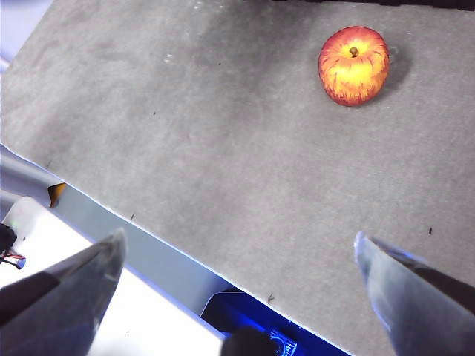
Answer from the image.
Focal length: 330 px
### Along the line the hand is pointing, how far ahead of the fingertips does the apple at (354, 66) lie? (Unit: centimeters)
22.5 centimetres

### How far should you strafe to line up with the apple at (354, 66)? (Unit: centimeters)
Right 10.7 centimetres

